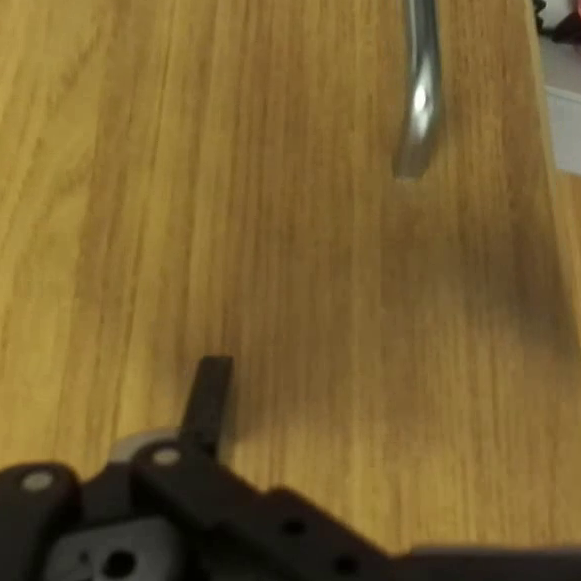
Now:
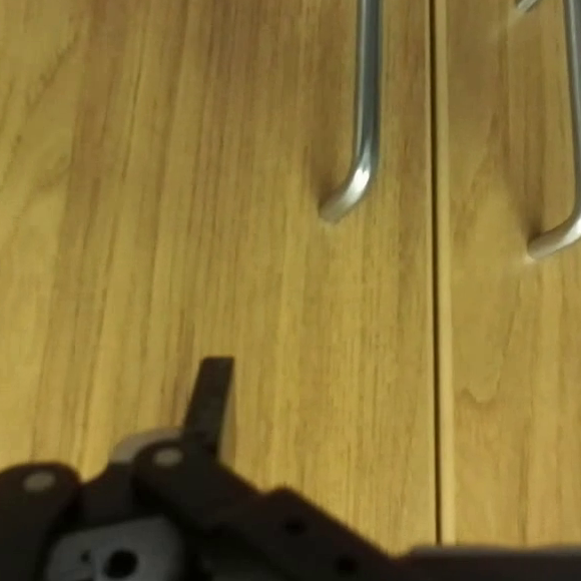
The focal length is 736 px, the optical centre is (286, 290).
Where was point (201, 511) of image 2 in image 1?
on the gripper
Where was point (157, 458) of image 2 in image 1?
on the gripper
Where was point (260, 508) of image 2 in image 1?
on the gripper
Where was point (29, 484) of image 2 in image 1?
on the gripper
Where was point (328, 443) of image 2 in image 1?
hidden
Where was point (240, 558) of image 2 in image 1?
on the gripper
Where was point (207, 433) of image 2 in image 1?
on the gripper
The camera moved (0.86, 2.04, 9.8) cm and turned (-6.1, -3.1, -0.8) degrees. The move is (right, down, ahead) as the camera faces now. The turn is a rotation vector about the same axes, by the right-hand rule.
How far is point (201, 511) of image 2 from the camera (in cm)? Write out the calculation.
Match in image 1: it moves with the camera, so can't triangulate
Depth by eye ≈ 10.0 cm
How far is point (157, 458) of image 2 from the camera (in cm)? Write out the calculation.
Match in image 1: it moves with the camera, so can't triangulate
Depth by eye ≈ 11.5 cm
